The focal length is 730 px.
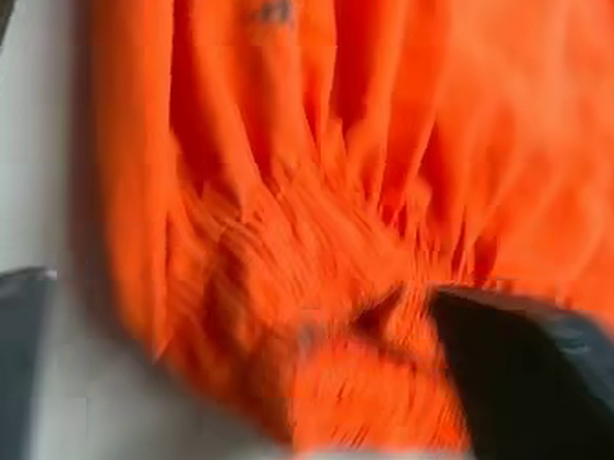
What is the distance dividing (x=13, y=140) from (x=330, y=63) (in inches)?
2.68

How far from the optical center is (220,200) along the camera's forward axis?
0.126m

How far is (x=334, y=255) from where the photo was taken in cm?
14.6

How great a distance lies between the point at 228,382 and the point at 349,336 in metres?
0.031

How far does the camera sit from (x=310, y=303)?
13.7 centimetres

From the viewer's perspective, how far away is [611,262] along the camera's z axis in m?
0.232

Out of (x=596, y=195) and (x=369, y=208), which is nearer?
(x=369, y=208)

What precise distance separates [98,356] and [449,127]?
0.101m

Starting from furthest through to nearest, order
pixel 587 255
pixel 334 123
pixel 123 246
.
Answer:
1. pixel 587 255
2. pixel 334 123
3. pixel 123 246

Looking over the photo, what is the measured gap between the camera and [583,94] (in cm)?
24.8

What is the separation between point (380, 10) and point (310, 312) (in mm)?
70

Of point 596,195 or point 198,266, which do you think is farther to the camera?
point 596,195

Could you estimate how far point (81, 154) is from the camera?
12.7 cm

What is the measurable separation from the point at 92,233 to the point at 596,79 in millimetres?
196

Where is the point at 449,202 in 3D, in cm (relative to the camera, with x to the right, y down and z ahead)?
(3.3, -0.7, 17.6)

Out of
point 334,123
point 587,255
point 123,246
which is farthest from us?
point 587,255

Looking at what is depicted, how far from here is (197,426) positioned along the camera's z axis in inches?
5.47

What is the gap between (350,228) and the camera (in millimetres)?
150

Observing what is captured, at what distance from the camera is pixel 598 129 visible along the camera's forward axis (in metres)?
0.247

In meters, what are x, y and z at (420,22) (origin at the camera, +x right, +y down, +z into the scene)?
(0.025, -0.048, 0.172)

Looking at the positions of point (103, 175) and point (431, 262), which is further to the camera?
point (431, 262)

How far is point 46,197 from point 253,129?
3.9 centimetres

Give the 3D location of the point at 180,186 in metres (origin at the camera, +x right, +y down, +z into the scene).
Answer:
(-0.022, -0.008, 0.124)
